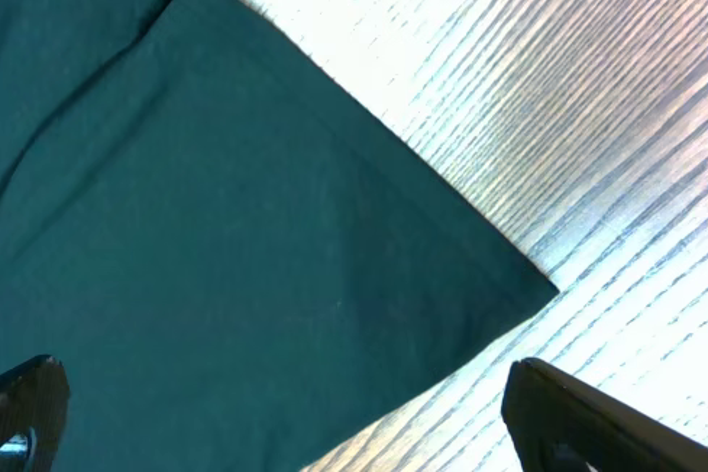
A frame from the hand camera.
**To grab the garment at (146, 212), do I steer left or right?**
Should be left.

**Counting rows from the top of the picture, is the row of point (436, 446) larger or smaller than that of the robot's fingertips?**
The row number is larger for point (436, 446).

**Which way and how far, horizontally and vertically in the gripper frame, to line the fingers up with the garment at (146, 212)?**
Go 0.084 meters left and 0.047 meters down.

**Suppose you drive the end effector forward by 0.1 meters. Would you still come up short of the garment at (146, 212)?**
Yep.

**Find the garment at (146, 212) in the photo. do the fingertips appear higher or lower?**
The fingertips are lower in the photo.

